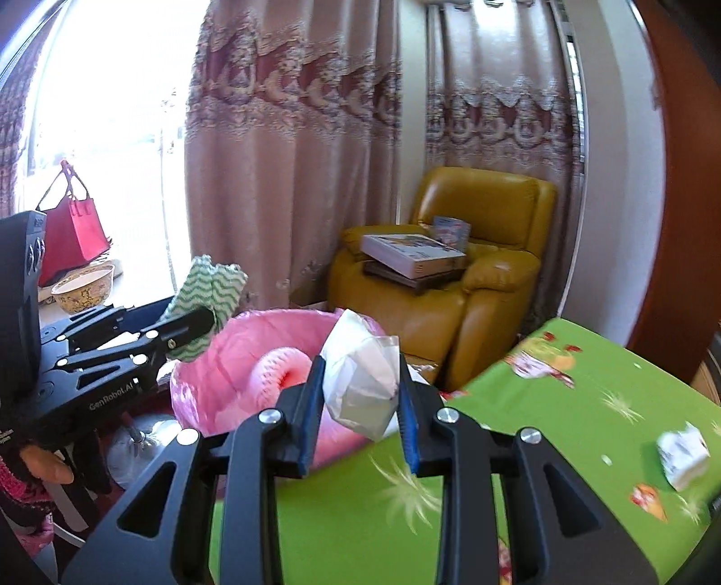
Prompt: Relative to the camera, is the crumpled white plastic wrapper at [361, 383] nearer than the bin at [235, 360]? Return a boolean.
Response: true

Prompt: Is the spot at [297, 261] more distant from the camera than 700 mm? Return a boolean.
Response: true

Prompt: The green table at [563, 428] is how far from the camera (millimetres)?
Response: 207

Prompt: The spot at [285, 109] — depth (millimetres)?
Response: 949

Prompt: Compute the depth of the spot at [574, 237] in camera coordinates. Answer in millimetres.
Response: 1196

